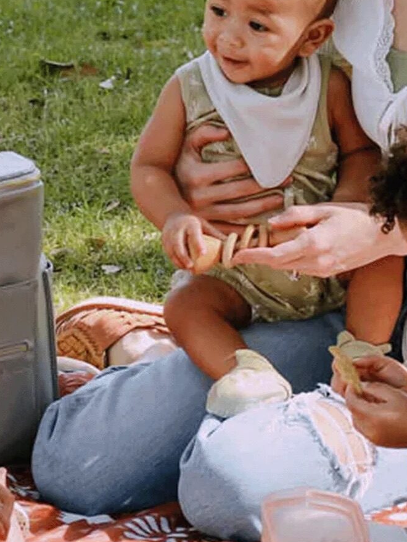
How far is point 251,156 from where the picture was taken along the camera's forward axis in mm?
3371

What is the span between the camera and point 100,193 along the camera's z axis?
17.0 ft

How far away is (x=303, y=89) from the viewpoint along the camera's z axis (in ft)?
11.1

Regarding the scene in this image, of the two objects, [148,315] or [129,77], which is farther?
[129,77]

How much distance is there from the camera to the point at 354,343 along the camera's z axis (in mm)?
2957

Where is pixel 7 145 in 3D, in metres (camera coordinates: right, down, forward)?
(-0.63, -0.41, 5.51)

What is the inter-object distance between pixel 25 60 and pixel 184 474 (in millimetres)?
3231

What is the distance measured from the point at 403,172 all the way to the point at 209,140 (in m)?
0.90

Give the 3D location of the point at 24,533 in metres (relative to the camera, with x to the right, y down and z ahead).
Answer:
(-0.33, 0.49, 3.21)

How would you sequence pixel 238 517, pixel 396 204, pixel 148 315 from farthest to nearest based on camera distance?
1. pixel 148 315
2. pixel 238 517
3. pixel 396 204

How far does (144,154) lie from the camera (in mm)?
3482

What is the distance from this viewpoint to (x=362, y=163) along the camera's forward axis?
11.2 ft

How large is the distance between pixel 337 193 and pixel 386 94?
238 millimetres

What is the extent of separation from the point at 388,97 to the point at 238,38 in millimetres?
314

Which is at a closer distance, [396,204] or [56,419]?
[396,204]

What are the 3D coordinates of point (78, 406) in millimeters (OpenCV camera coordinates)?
(-254, 275, 3478)

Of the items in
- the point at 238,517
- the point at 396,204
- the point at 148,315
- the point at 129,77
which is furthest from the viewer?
the point at 129,77

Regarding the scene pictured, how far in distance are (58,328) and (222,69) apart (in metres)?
0.92

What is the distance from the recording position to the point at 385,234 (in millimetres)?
3192

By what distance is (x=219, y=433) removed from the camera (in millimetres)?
3179

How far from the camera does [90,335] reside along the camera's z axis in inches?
156

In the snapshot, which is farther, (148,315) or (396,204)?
(148,315)

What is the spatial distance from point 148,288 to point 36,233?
1.13 m
